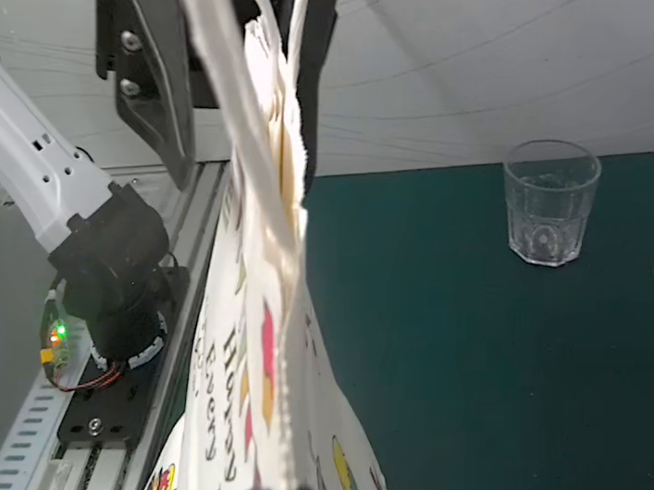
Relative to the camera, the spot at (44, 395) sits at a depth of 54.9 centimeters.
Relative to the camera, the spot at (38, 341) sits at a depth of 59.9 centimeters.
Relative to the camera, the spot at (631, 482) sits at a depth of 47.3 centimeters.
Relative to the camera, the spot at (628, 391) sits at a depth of 52.8 centimeters.
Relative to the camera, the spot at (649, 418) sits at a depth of 50.9 centimeters.
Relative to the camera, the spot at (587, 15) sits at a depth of 69.3 centimeters.
